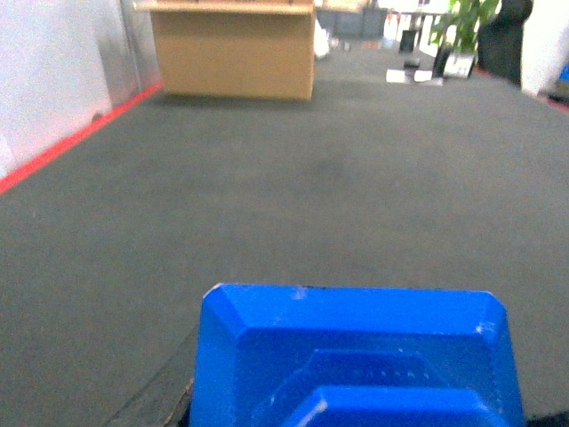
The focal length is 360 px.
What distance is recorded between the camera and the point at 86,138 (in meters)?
0.811

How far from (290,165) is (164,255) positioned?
1.087ft

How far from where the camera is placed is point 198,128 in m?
0.880

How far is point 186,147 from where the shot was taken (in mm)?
777

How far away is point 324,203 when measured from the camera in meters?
0.581

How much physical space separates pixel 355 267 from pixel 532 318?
0.196 m

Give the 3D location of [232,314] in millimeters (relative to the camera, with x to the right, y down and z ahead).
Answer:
(-11, 17, 66)

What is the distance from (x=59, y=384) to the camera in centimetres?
31.3

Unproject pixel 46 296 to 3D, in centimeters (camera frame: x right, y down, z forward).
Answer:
(-27.4, 8.3, 39.9)

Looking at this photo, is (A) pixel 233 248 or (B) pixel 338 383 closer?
(B) pixel 338 383

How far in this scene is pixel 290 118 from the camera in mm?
954

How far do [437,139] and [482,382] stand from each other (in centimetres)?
88.2

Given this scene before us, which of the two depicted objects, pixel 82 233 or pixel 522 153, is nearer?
pixel 82 233

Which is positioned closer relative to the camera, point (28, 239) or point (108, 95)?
point (28, 239)

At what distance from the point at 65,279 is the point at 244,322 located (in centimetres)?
44.5

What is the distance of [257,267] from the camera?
1.462 ft

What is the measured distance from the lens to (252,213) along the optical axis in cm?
55.1
